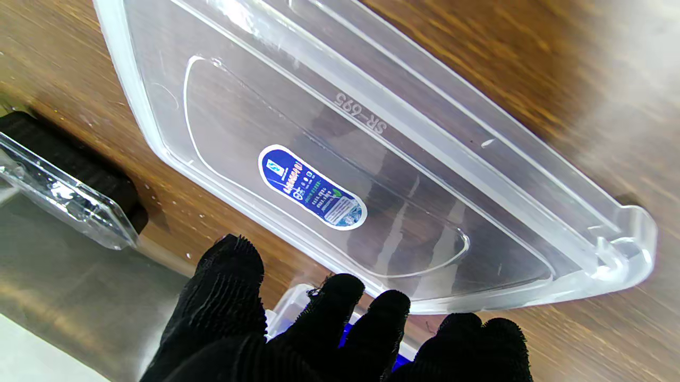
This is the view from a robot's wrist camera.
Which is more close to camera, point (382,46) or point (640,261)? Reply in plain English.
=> Point (382,46) and point (640,261) differ in depth, and the closer of them is point (382,46).
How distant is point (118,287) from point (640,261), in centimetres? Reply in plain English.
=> The distance from point (640,261) to point (118,287) is 64.6 centimeters.
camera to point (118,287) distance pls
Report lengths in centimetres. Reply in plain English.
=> Relative to the camera, point (118,287) sits at a depth of 50.8 centimeters.
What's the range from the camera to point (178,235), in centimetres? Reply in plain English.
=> Looking through the camera, point (178,235) is about 40.1 centimeters away.
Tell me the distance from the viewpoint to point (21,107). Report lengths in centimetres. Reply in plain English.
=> Seen from the camera, point (21,107) lies at a depth of 27.5 centimeters.
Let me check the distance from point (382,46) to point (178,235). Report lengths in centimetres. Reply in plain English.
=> The estimated distance from point (178,235) to point (382,46) is 41.1 centimeters.
